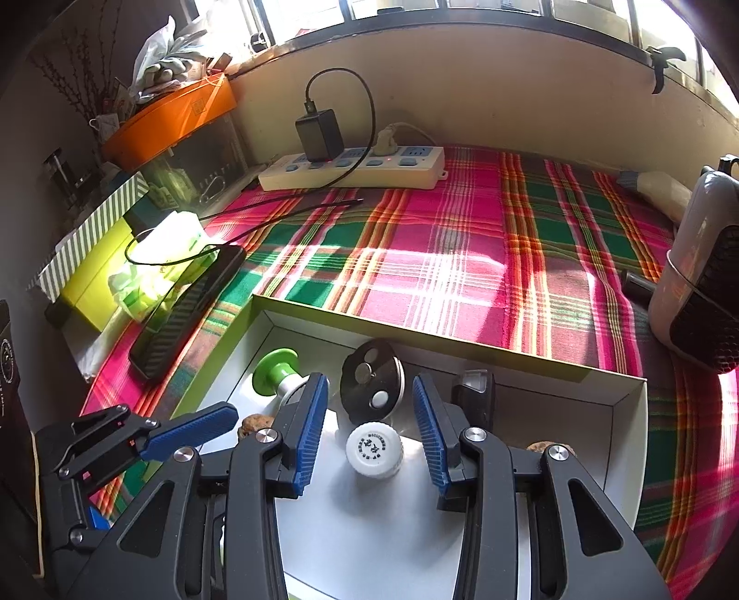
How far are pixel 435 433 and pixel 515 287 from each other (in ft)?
0.458

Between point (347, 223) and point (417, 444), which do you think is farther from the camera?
point (347, 223)

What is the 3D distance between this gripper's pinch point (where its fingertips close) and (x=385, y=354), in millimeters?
20

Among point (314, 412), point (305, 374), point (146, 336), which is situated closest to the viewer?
point (314, 412)

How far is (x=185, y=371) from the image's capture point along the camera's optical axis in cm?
19.4

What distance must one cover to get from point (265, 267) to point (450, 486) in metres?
0.238

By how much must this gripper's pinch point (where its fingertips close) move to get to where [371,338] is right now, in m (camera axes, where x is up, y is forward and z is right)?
(0.020, 0.025, 0.001)

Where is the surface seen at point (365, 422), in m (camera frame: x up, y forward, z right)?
(-0.056, 0.133, -0.001)

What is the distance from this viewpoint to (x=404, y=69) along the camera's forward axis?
0.282m

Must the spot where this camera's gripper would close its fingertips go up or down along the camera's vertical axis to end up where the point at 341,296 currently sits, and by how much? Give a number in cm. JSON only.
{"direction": "up", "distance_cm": 4.6}

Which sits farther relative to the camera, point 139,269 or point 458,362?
point 139,269

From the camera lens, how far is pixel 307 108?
0.289 metres

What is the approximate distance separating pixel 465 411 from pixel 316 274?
159mm

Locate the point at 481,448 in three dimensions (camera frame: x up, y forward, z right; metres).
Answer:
(-0.040, 0.070, 0.033)

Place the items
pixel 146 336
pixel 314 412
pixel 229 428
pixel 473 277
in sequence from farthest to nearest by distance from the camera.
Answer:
1. pixel 146 336
2. pixel 473 277
3. pixel 229 428
4. pixel 314 412

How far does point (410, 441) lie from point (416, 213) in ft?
0.658

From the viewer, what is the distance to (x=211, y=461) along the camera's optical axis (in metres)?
0.067

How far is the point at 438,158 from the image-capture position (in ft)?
0.906

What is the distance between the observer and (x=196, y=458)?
0.206 ft

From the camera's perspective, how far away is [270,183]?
36.0 centimetres

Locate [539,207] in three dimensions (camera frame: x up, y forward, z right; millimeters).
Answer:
(102, 233, 173)

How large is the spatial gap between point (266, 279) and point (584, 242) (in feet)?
0.947

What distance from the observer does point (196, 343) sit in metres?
0.210

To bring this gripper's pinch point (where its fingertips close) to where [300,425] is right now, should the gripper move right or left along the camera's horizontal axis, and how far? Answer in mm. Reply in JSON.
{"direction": "left", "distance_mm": 22}

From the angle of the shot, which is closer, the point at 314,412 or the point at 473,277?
the point at 314,412

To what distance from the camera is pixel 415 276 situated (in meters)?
0.204

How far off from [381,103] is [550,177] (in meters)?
0.254
